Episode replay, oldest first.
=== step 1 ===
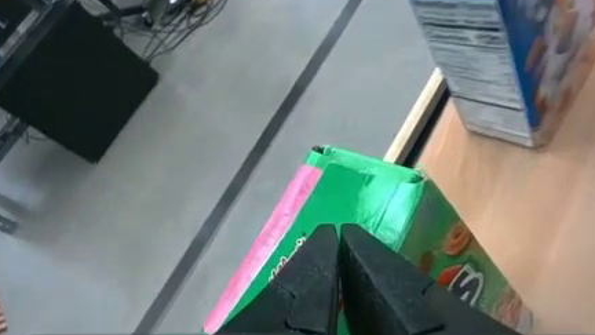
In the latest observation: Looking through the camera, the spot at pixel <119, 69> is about 2.3m away.
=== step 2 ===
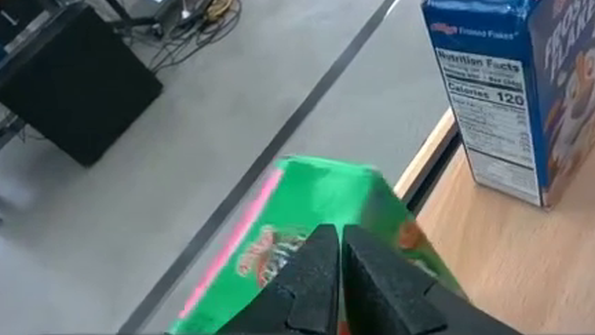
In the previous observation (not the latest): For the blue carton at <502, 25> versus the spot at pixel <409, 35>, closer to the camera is the blue carton at <502, 25>.
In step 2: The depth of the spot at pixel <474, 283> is 0.2m.
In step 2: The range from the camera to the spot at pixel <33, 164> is 2.6m.
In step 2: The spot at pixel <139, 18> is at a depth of 2.9m.
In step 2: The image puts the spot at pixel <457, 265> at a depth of 0.2m.
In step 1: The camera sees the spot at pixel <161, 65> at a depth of 2.5m.
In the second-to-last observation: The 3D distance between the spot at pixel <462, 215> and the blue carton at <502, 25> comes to 0.1m.
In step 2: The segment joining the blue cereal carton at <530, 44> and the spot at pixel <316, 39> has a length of 2.0m.
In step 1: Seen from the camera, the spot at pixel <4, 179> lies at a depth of 2.8m.
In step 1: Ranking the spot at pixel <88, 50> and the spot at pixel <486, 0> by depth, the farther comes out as the spot at pixel <88, 50>.
